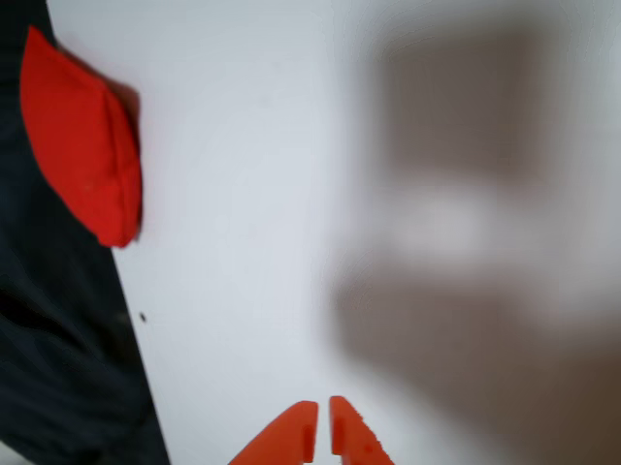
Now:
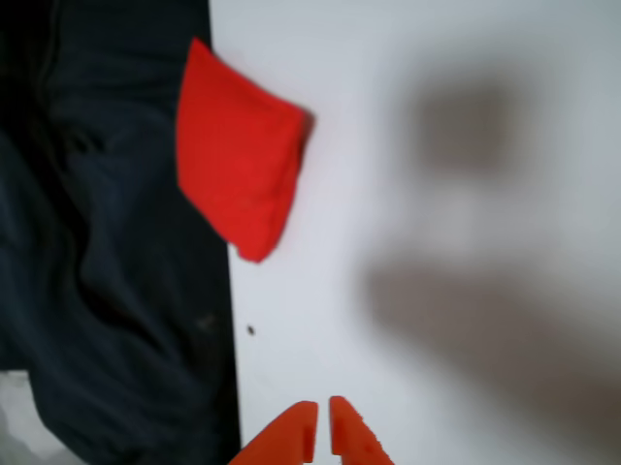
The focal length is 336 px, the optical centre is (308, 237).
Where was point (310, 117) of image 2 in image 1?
[132, 92]
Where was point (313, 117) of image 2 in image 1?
[136, 92]
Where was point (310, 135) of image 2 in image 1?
[140, 110]
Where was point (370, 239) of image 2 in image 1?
[210, 216]
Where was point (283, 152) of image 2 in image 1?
[107, 129]
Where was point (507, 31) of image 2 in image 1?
out of view
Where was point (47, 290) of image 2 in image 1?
out of view
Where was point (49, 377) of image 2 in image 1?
out of view
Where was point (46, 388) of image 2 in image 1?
out of view
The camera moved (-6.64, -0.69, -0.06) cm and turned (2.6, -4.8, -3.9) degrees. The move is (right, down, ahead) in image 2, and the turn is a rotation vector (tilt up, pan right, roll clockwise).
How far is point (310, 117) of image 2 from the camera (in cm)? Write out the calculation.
Match in image 1: (132, 92)
Lens distortion: small
Corrected for the turn = (132, 92) rotated by (-2.6, 4.8, 3.9) degrees = (178, 105)
Parallax in x = 178 − 310 = -132 px
Pixels from centre = 178 − 308 = -130 px
Depth = (focal length × move right − pixels from centre × move ahead) ÷ parallax = (336 × (-6.64) − (-130) × (-0.06)) ÷ (-132) = (-2231.04 − 7.8) ÷ (-132) = -2238.84 ÷ (-132) = 17.0 cm
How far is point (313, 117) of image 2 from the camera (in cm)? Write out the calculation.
Match in image 1: (136, 92)
Lens distortion: small
Corrected for the turn = (136, 92) rotated by (-2.6, 4.8, 3.9) degrees = (182, 105)
Parallax in x = 182 − 313 = -131 px
Pixels from centre = 182 − 308 = -126 px
Depth = (focal length × move right − pixels from centre × move ahead) ÷ parallax = (336 × (-6.64) − (-126) × (-0.06)) ÷ (-131) = (-2231.04 − 7.56) ÷ (-131) = -2238.6 ÷ (-131) = 17.1 cm
